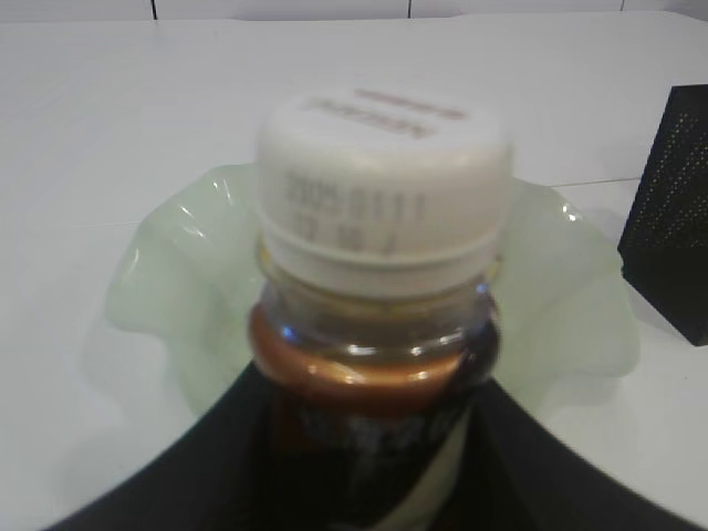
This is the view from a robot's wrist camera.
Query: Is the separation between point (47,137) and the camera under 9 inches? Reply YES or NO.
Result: NO
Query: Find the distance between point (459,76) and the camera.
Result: The depth is 25.5 inches.
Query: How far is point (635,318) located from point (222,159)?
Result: Roughly 12.4 inches in a straight line.
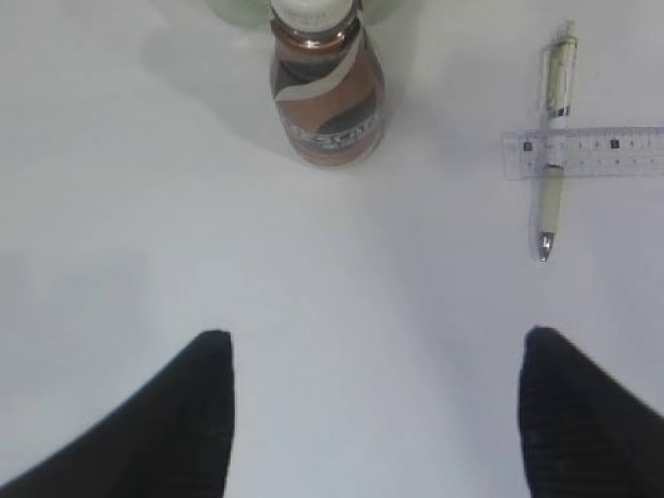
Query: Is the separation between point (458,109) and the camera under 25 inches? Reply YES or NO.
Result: YES
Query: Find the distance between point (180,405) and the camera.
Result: The depth is 3.7 inches.
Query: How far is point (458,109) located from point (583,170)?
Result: Roughly 3.2 inches in a straight line.
